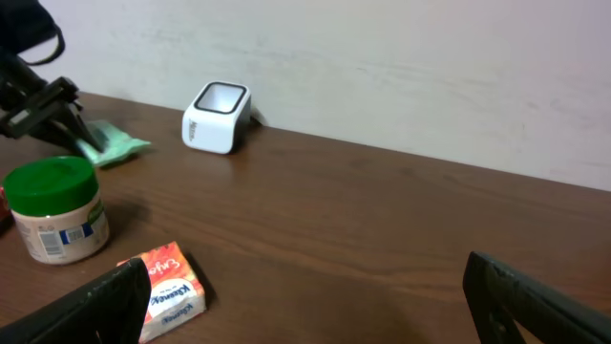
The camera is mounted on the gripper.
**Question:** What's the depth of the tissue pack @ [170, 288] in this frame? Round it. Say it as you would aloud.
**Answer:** ten inches

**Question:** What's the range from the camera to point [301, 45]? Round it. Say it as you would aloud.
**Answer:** twenty-two inches

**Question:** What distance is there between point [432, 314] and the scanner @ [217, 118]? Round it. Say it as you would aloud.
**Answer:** fifteen inches

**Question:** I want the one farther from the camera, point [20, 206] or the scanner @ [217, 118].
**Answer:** the scanner @ [217, 118]

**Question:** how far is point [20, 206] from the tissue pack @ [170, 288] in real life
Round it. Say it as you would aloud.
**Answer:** five inches

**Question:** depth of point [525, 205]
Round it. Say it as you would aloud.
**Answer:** nineteen inches

